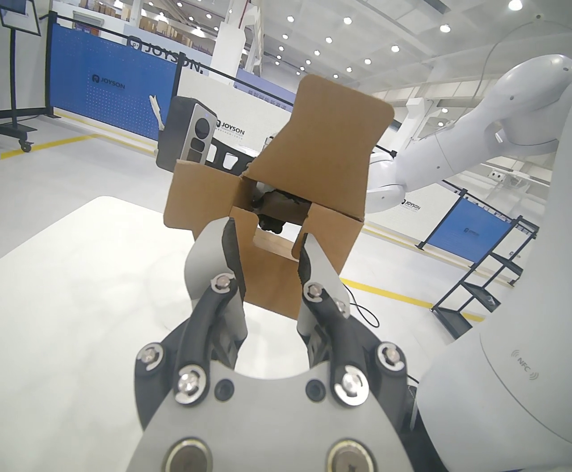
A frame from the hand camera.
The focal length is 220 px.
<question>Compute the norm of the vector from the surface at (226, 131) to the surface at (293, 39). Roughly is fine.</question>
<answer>approximately 14 feet</answer>
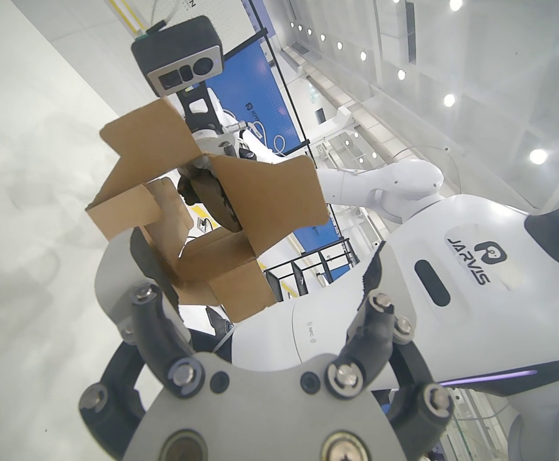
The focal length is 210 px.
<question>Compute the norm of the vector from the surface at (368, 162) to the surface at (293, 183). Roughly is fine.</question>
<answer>approximately 20 feet</answer>
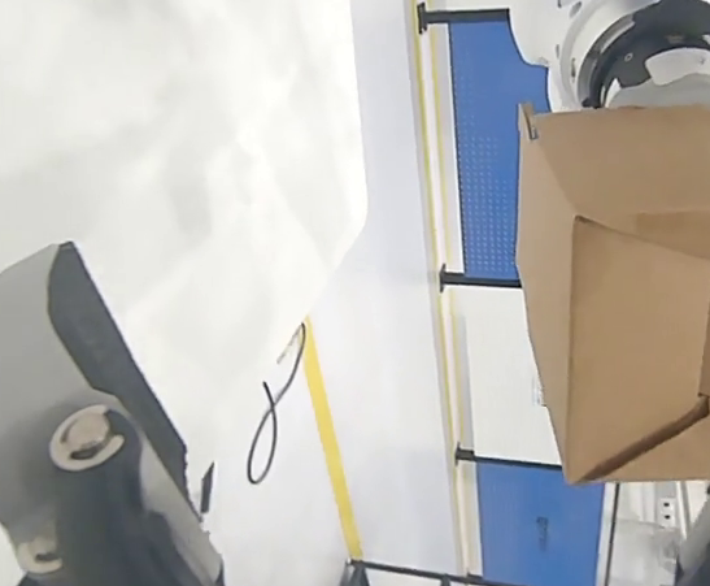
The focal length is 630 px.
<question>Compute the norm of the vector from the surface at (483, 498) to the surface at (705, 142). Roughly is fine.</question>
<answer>approximately 15 feet</answer>
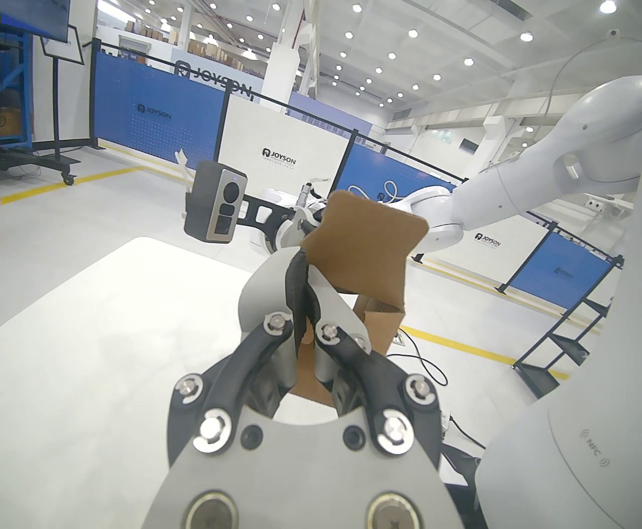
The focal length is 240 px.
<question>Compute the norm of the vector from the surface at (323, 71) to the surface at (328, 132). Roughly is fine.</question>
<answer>approximately 14 feet</answer>
